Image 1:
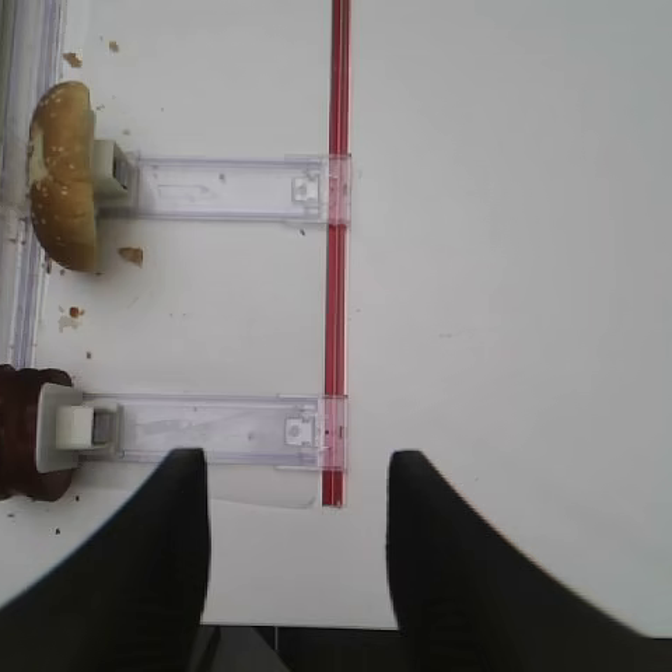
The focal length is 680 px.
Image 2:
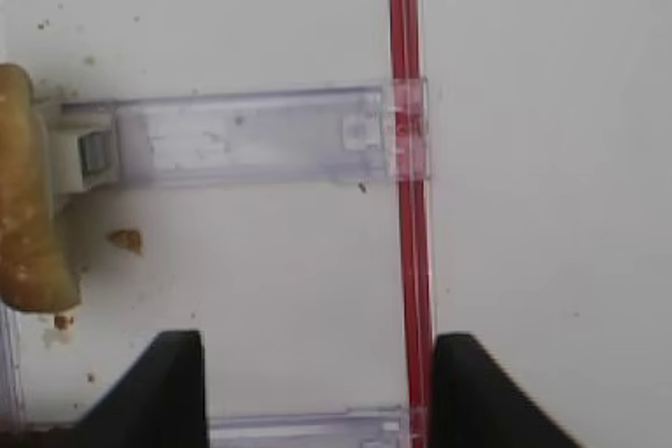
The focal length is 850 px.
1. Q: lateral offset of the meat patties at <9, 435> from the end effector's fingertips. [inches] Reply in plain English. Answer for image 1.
4.9 inches left, more or less.
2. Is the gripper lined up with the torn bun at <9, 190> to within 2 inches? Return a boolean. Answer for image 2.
False
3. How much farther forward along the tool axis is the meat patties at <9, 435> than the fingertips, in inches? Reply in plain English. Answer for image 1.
Close to 6.3 inches.
